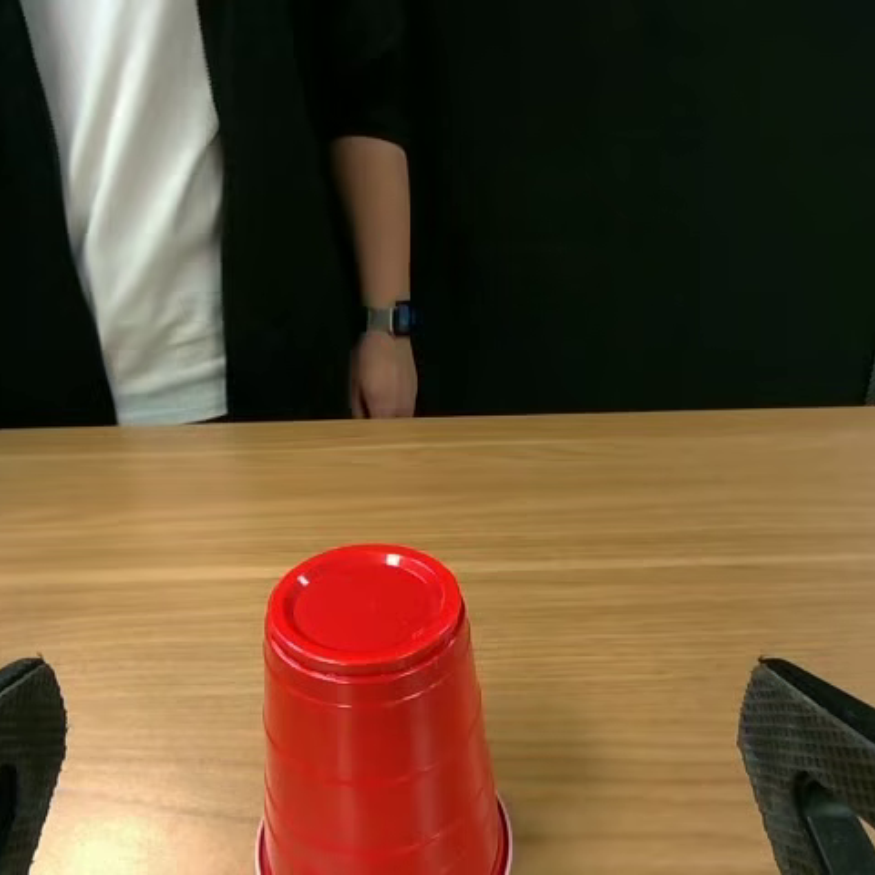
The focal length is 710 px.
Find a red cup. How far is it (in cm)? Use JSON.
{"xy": [380, 782], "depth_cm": 21.3}
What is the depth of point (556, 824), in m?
0.27
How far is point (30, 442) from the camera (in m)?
0.63
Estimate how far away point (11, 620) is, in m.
0.40
